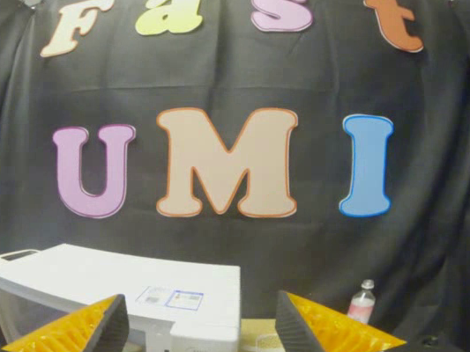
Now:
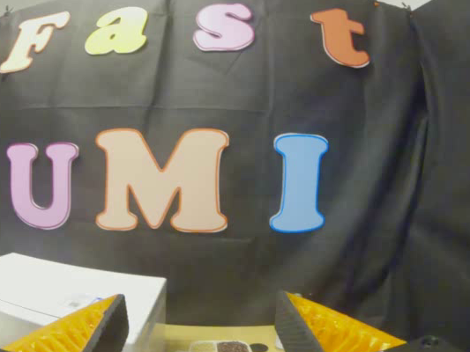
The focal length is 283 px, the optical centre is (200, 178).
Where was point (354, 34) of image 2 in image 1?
[405, 20]
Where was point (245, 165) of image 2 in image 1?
[314, 146]
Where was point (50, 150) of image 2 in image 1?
[103, 133]
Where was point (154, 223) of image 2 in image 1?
[220, 208]
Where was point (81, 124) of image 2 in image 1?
[138, 105]
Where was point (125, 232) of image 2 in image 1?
[188, 219]
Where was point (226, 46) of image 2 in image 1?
[285, 27]
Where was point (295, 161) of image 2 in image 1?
[364, 143]
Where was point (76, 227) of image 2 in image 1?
[131, 214]
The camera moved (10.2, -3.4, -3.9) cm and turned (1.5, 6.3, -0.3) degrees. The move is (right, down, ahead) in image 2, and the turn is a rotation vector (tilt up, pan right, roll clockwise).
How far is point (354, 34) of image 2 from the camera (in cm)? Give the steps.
Match in image 1: (405, 20)
Lens distortion: too large to triangulate
Depth ~ 77.1 cm
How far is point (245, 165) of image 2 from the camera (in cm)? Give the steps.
Match in image 1: (314, 146)
Lens distortion: too large to triangulate
Depth ~ 78.1 cm
